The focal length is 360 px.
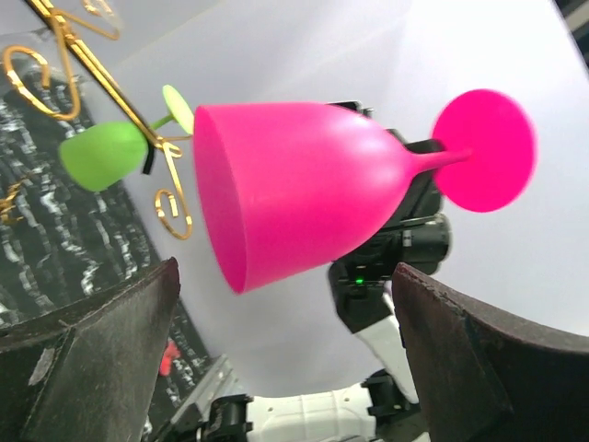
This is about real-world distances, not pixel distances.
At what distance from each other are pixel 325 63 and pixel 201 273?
552 mm

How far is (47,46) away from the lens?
71.7cm

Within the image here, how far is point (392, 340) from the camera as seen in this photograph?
452 millimetres

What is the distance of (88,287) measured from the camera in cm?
58.3

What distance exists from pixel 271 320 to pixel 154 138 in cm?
56.8

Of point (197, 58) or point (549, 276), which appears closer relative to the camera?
point (549, 276)

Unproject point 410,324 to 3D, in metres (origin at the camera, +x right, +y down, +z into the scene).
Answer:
(0.042, 0.034, 0.122)

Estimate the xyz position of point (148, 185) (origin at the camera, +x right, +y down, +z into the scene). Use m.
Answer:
(-0.333, -0.090, 0.862)

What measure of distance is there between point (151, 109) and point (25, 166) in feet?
1.155

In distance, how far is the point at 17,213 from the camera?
1.709 ft

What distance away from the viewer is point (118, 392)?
3.78 inches

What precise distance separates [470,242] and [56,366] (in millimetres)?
808

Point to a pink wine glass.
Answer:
[304, 193]

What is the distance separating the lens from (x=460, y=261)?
76.2 cm

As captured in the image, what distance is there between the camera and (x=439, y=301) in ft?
0.326

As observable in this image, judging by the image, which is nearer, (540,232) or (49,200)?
(49,200)

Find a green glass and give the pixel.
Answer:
(99, 157)

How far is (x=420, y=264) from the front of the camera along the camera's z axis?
405 millimetres

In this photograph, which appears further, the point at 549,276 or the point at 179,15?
the point at 179,15
